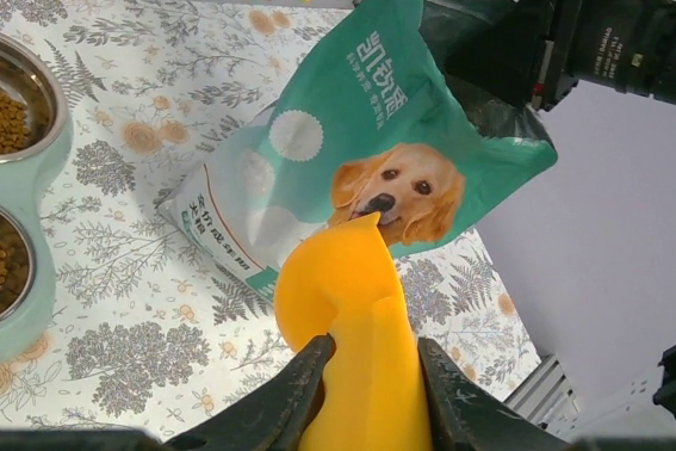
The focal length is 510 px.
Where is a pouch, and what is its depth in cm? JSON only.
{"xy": [366, 144], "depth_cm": 36.7}
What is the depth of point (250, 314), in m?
0.586
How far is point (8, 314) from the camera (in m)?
0.399
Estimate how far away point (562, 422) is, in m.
0.901
